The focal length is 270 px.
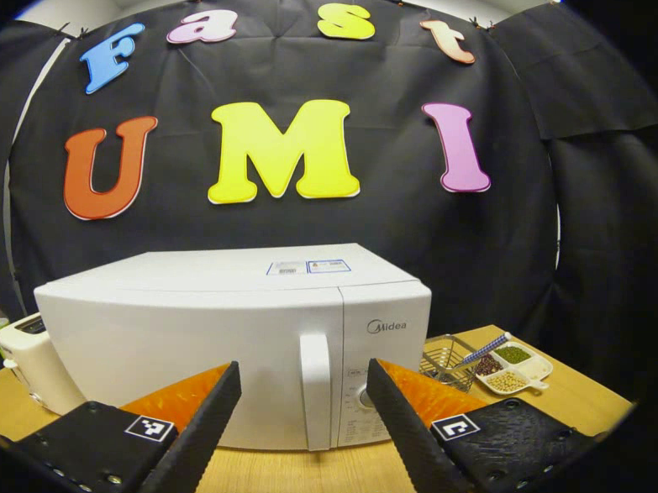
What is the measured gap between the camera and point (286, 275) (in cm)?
24.3

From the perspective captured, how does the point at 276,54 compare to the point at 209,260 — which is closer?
the point at 209,260

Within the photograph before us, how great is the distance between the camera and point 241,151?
21.57 inches

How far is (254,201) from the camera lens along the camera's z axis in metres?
0.562

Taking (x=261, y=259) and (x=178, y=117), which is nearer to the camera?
(x=261, y=259)

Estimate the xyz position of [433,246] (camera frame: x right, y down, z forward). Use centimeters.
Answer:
(25.3, 0.0, 61.6)

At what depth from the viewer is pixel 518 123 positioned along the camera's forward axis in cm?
62.4

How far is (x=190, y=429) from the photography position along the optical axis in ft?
0.215

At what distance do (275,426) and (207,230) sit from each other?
0.469 meters

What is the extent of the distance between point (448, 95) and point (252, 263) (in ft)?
2.415

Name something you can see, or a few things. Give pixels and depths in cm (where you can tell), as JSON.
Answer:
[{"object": "wooden table", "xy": [295, 487]}, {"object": "white toaster", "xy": [34, 360]}, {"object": "wire basket", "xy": [450, 360]}, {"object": "white microwave", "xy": [210, 337], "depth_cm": 17.8}]

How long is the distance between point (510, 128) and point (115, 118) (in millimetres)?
1145

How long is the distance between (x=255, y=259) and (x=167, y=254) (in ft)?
0.601

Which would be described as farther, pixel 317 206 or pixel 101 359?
pixel 317 206

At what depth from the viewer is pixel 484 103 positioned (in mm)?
612

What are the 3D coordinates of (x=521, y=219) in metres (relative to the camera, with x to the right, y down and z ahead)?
(0.574, -0.089, 0.646)

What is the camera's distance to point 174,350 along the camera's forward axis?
0.175 m

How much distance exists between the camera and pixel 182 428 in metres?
0.065
